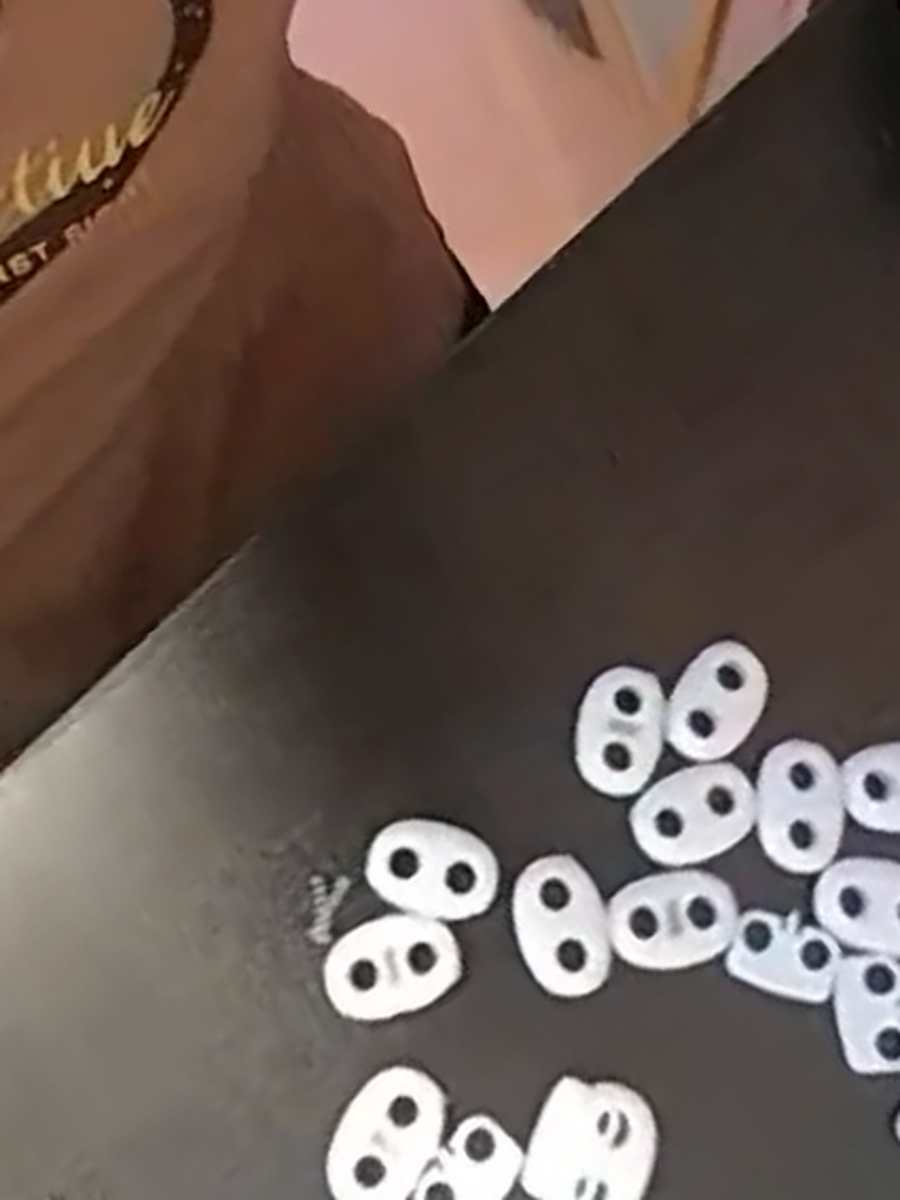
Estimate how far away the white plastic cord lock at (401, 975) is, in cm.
22.9
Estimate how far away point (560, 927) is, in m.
0.23
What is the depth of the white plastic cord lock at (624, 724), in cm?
24.3
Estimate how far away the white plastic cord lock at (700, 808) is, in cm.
23.9
